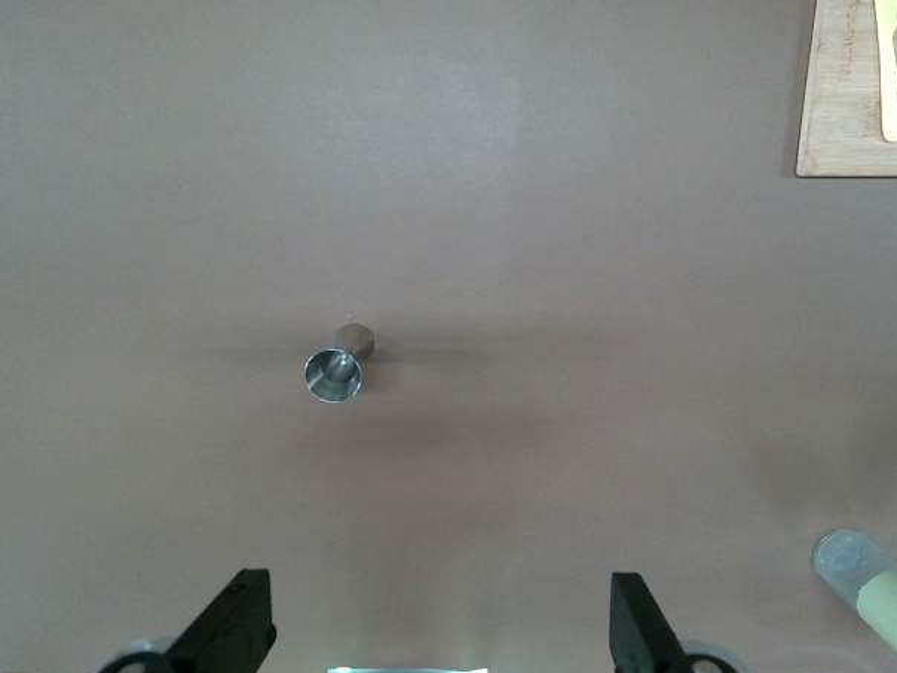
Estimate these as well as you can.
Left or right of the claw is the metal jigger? left
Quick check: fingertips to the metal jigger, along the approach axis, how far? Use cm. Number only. 34.4
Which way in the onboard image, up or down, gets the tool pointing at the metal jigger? up
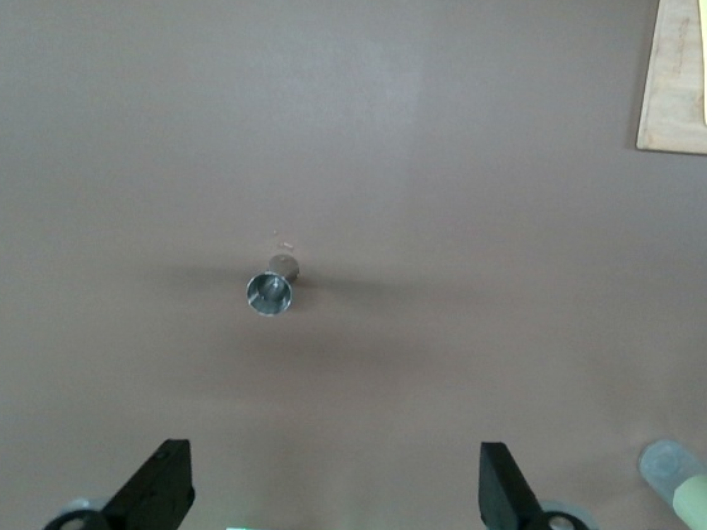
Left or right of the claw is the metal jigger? left
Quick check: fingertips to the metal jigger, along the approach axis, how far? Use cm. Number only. 37.1
